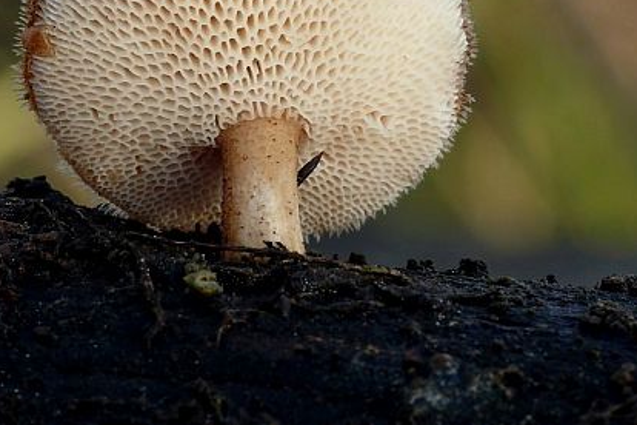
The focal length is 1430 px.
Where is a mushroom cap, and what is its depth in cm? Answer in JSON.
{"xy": [243, 36], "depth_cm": 9.7}
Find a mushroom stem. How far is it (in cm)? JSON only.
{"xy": [260, 184], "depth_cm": 10.1}
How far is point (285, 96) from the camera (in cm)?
10.0
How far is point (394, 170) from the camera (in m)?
0.113
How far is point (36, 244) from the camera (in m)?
0.086
